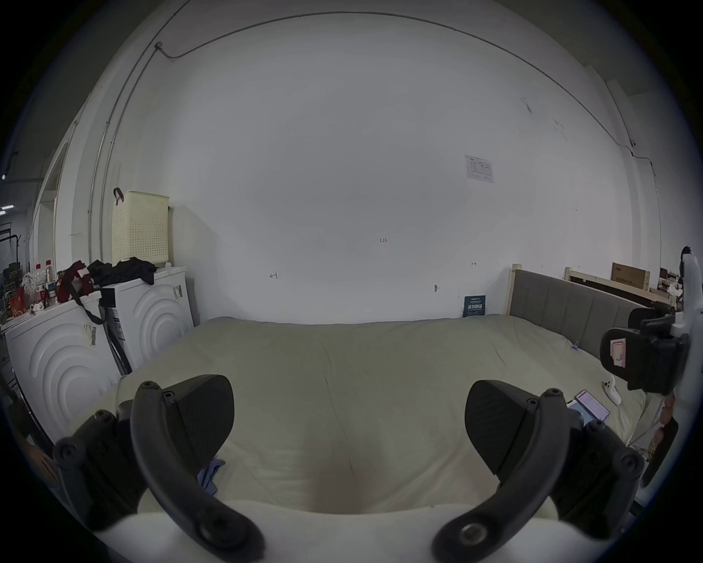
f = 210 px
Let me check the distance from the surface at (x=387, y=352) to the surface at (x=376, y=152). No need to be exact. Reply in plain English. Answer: Straight-line distance, the surface at (x=387, y=352) to the surface at (x=376, y=152): 42 in.
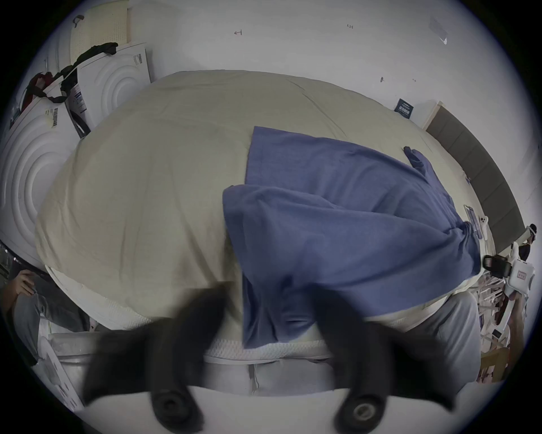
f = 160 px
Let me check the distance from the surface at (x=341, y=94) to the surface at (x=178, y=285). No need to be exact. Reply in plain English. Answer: Straight-line distance, the surface at (x=341, y=94) to the surface at (x=178, y=285): 36 in.
